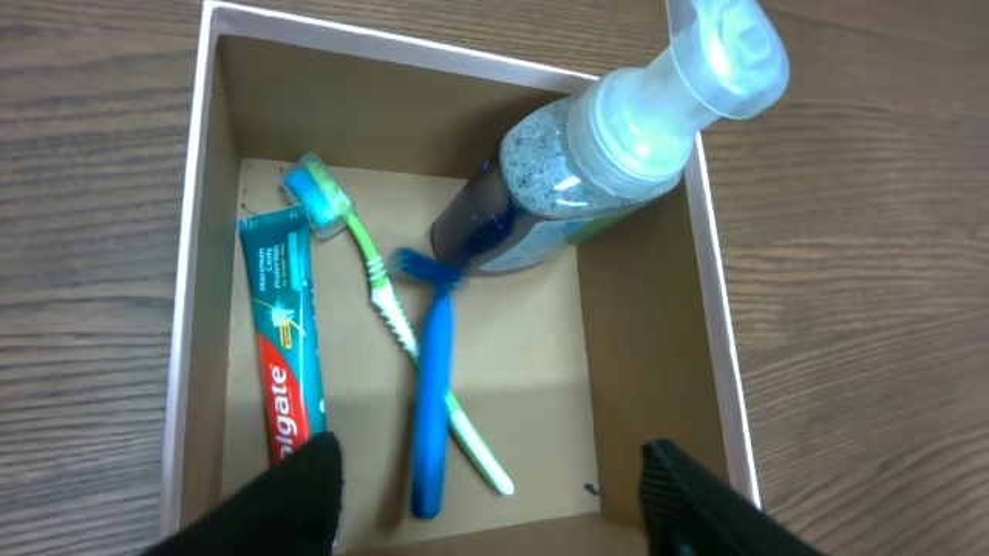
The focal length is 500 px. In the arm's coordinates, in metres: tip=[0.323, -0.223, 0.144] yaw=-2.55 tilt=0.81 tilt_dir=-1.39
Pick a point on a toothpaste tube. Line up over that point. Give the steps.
Toothpaste tube: pixel (275, 230)
Going straight down, the gripper lands at: (367, 433)
Gap right in the picture ≈ -0.049 m
Gap up in the picture ≈ 0.087 m
Picture right, in the arm's axes = (cos(yaw), sin(yaw)) = (cos(-2.55), sin(-2.55)) = (-0.830, -0.558)
Picture up, in the arm's axes = (-sin(yaw), cos(yaw)) = (0.558, -0.830)
Move = gap right * picture right + gap up * picture up = -0.049 * (-0.830, -0.558) + 0.087 * (0.558, -0.830) = (0.089, -0.045) m
Target = tip + move = (0.323, -0.223) + (0.089, -0.045) = (0.412, -0.268) m
Length of the move = sqrt(0.089^2 + (-0.045)^2) = 0.100 m
Lined up to begin with (within 0.02 m)? 0.100 >= 0.02, so no
